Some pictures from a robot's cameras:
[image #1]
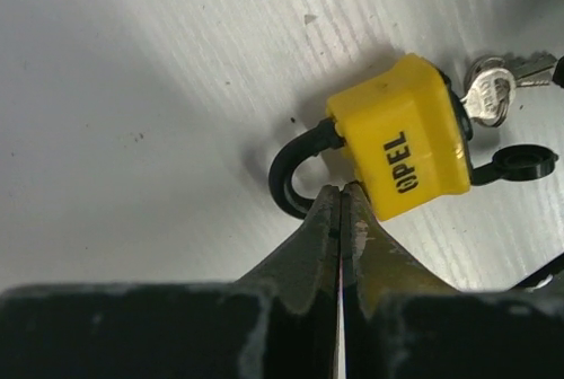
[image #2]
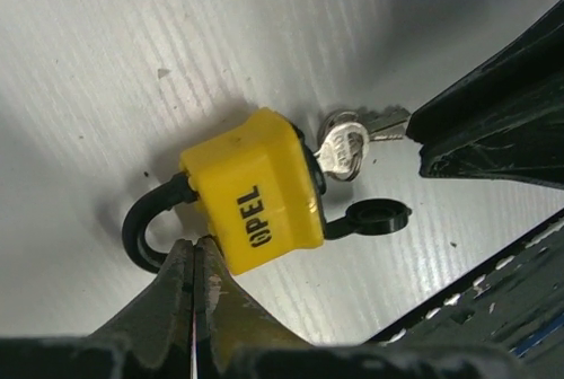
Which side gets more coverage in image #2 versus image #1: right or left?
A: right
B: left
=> A
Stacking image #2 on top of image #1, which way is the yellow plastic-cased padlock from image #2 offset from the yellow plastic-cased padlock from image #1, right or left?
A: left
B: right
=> A
